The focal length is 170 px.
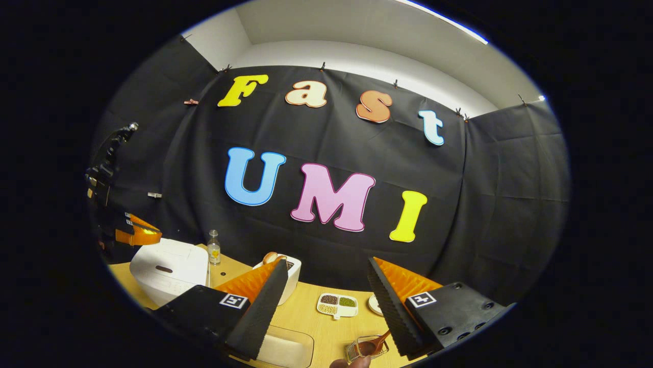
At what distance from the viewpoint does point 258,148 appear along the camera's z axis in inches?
30.55

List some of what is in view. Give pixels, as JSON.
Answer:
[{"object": "table", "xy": [316, 327]}]

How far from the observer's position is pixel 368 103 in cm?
80.4

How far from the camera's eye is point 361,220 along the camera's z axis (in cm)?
76.8

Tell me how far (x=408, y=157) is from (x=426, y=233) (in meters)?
0.492

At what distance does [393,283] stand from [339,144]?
767 millimetres

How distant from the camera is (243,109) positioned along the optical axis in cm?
74.4

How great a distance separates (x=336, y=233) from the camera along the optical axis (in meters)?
0.762

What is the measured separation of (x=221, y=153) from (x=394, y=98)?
3.491ft

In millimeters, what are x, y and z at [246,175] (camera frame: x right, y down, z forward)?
(-413, -73, 766)

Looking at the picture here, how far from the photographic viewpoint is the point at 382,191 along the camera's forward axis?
2.552 feet

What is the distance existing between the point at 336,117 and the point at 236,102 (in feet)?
1.972

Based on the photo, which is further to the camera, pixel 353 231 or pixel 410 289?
pixel 353 231

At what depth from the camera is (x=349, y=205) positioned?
77.1 cm

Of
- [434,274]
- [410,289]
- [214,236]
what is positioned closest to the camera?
[410,289]

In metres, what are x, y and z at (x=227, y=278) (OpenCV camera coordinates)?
(-0.415, 0.426, 0.482)

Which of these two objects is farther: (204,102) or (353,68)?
(353,68)

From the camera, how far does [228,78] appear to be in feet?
2.208
